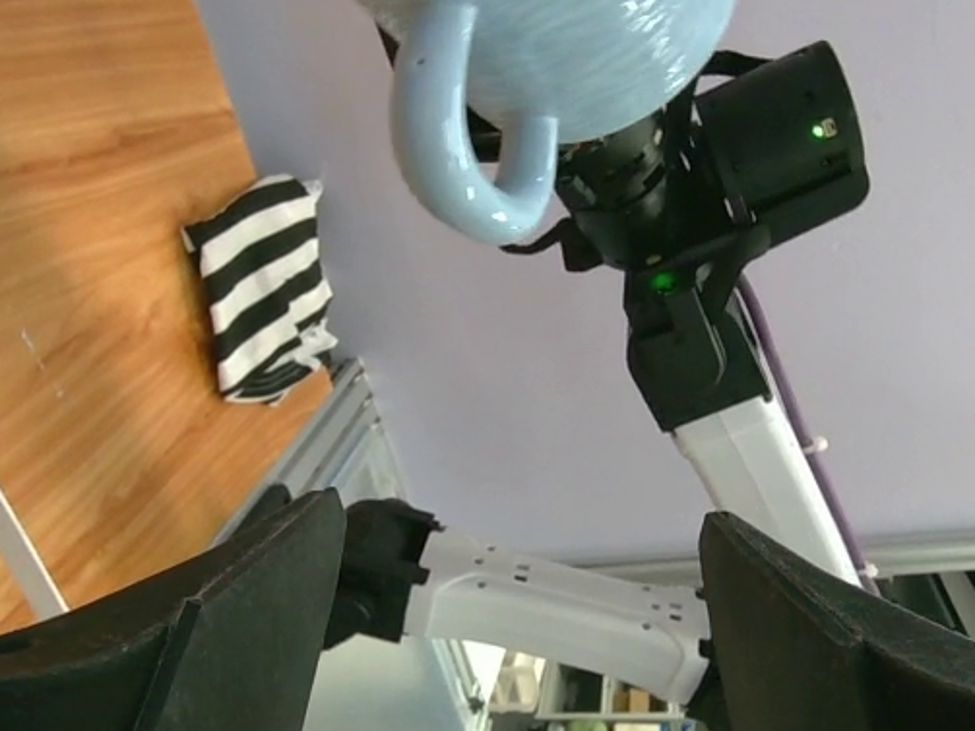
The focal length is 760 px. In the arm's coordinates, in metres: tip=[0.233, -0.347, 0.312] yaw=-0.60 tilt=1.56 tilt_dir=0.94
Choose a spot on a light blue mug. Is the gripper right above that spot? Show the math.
Light blue mug: at (563, 43)
Going straight down, the gripper lands: left of the image
Error right in the image ≈ -0.046 m (measured parallel to the ground, though from here the point appears right of the landing spot)
Error up in the image ≈ 0.087 m
Image right, in the arm's axes = (cos(yaw), sin(yaw)) = (cos(-0.60), sin(-0.60)) = (0.825, -0.565)
Image up, in the arm's axes = (-sin(yaw), cos(yaw)) = (0.565, 0.825)
Move = error right × image right + error up × image up = -0.046 × (0.825, -0.565) + 0.087 × (0.565, 0.825) = (0.011, 0.098) m
Goal = tip + move = (0.233, -0.347) + (0.011, 0.098) = (0.244, -0.249) m
Length of the move = √(0.011² + 0.098²) = 0.099 m
Lined up (within 0.02 m)? 0.099 ≥ 0.02, so no
